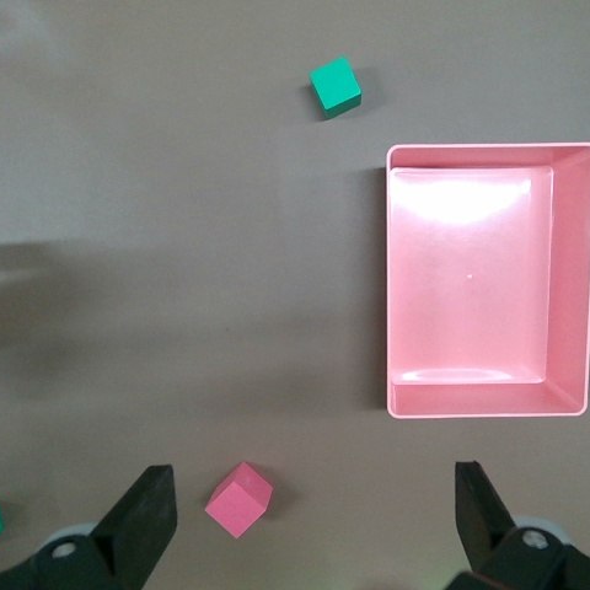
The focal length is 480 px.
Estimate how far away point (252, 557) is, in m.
0.710
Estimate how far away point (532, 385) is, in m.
0.656
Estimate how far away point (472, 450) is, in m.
0.683
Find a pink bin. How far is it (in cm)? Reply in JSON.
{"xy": [493, 221], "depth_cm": 63.8}
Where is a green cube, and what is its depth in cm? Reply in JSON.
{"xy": [334, 82], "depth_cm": 57.4}
